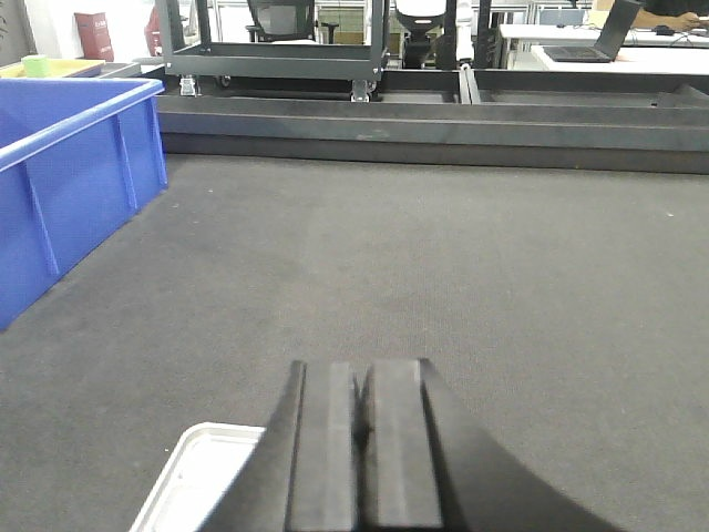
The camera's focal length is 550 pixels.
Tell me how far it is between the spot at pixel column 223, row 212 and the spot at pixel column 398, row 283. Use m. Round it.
0.32m
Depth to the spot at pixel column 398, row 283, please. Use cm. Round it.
65cm
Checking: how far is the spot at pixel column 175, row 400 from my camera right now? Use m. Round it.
0.48m
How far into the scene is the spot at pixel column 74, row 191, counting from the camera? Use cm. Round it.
67cm
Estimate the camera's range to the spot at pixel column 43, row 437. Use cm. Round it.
45cm
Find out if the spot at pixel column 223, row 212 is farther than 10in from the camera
Yes
